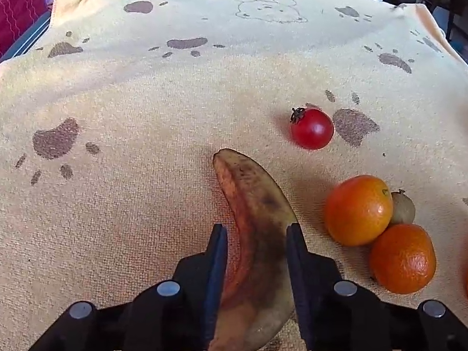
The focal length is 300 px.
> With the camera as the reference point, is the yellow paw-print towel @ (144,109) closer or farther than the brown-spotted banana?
Farther
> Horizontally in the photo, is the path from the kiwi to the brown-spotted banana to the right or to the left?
Left
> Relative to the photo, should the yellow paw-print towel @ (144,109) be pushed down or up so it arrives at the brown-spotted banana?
Down
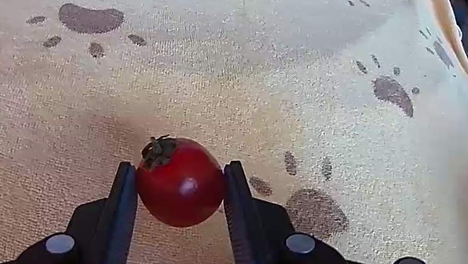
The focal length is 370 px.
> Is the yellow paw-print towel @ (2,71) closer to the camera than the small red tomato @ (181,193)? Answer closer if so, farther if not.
Farther
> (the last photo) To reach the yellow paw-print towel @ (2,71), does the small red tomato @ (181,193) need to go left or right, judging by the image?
Left
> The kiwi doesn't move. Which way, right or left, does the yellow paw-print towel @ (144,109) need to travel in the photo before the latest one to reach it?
Right
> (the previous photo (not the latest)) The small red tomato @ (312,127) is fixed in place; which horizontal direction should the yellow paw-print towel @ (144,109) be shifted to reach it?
Right
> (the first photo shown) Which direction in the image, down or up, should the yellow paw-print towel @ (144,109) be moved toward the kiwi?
Down
